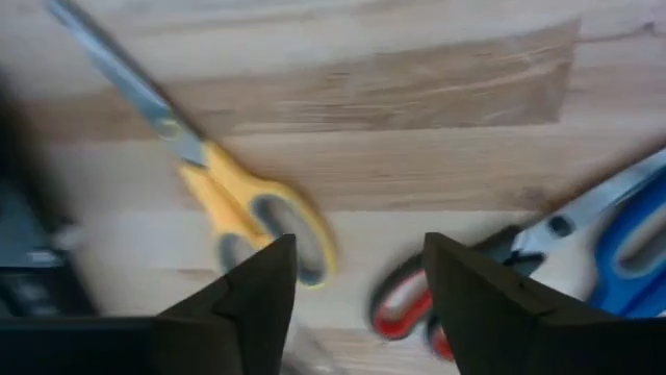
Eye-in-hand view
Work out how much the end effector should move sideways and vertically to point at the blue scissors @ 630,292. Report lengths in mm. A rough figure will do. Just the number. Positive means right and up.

140, -51

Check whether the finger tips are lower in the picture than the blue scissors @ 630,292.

no

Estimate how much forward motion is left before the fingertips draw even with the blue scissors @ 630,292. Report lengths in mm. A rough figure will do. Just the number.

46

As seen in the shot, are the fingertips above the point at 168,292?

yes

